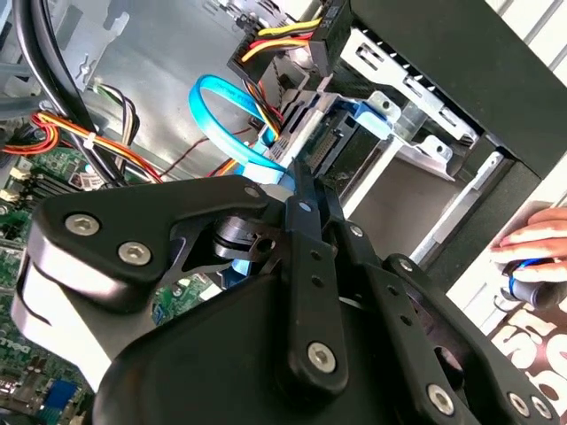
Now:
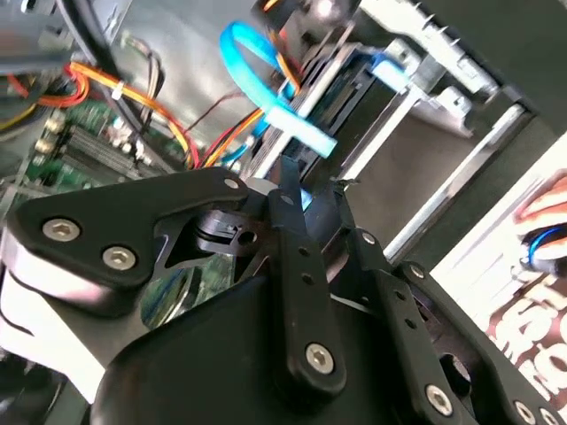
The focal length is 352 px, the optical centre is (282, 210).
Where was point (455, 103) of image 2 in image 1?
[438, 149]
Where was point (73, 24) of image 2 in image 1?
[40, 72]
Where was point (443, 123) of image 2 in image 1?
[428, 168]
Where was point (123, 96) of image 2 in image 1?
[95, 145]
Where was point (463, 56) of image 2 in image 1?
[444, 106]
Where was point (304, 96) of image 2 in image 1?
[286, 142]
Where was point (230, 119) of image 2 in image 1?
[209, 162]
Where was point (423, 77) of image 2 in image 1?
[404, 126]
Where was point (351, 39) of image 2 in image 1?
[330, 89]
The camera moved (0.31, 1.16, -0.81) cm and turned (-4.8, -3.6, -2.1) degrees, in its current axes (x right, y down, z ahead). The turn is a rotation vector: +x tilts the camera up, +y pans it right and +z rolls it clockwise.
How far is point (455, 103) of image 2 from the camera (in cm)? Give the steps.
Same point in image 1: (438, 149)
Lens distortion: small
With the camera's turn undone = (438, 149) rotated by (4.8, 3.6, 2.1) degrees = (471, 122)
Disparity in y = 122 - 103 = 19 px
Pixels from centre = 122 - 210 = -88 px
Depth = (focal length * move down - pixels from centre * move ahead) / disparity = (352 * 1.16 - (-88) * (-0.81)) / 19 = (408.32 - 71.28) / 19 = 337.04 / 19 = 17.7 cm
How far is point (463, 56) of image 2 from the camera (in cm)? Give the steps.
Same point in image 1: (444, 106)
Lens distortion: small
With the camera's turn undone = (444, 106) rotated by (4.8, 3.6, 2.1) degrees = (481, 76)
Disparity in y = 76 - 56 = 20 px
Pixels from centre = 76 - 210 = -134 px
Depth = (focal length * move down - pixels from centre * move ahead) / disparity = (352 * 1.16 - (-134) * (-0.81)) / 20 = (408.32 - 108.54) / 20 = 299.78 / 20 = 15.0 cm
